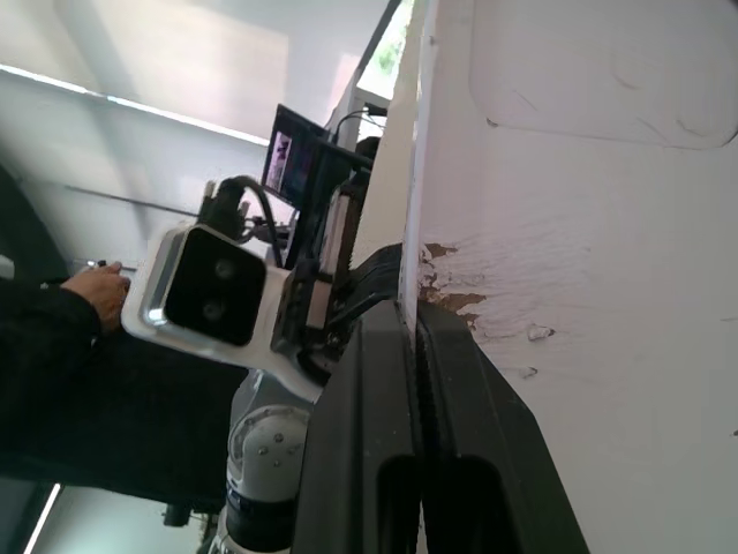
The depth at point x=486, y=284 is 127 millimeters.
The depth at point x=505, y=219 is 132 millimeters.
The depth at point x=136, y=320 is 169 millimeters.
The depth at point x=238, y=359 is 183 millimeters.
